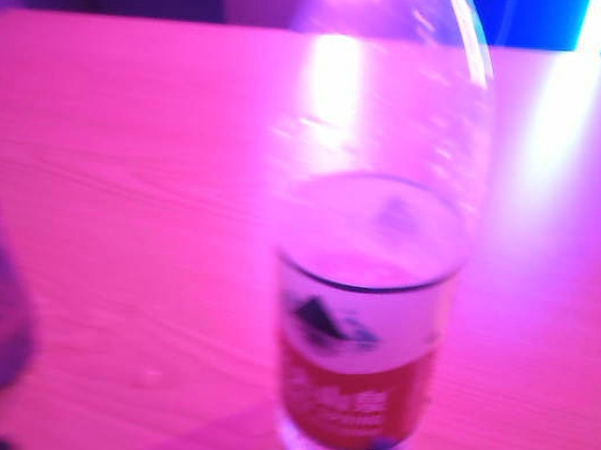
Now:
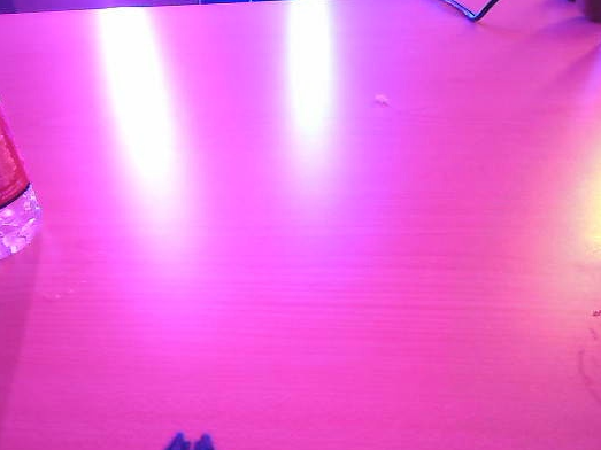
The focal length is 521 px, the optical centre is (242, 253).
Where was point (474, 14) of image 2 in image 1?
out of view
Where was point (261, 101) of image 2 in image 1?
out of view
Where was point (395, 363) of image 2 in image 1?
out of view
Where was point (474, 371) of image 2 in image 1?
out of view
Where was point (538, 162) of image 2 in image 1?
out of view
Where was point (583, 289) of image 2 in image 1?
out of view
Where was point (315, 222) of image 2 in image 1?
out of view
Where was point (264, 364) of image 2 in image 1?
out of view
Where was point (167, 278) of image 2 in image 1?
out of view
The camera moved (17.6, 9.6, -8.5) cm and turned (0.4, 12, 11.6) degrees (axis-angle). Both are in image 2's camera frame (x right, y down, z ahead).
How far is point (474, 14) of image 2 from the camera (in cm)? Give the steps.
Same point in image 1: out of view, so can't triangulate
Estimated depth: about 68.6 cm
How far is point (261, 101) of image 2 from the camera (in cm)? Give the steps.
Same point in image 1: out of view, so can't triangulate
Estimated depth: about 50.8 cm
